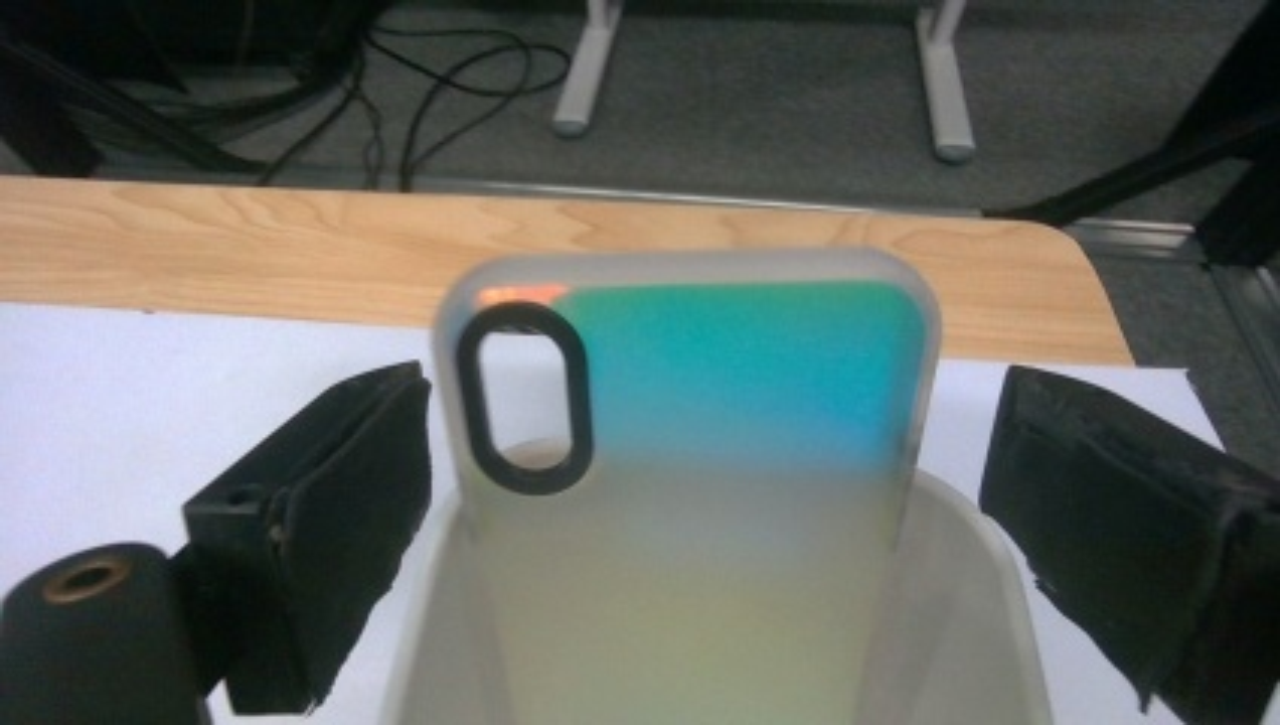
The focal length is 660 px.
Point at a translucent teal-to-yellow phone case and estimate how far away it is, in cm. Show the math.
Position in the image: (686, 551)
Endpoints: (463, 487), (904, 487)
Apparent span = 904 − 463 = 441 px
True span ≈ 7.0 cm
Distance from the camera = focal length × true span / apparent span = 660 × 7.0 / 441 = 10.5 cm
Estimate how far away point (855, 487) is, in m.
0.108
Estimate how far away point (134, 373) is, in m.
0.249
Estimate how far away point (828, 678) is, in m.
0.114
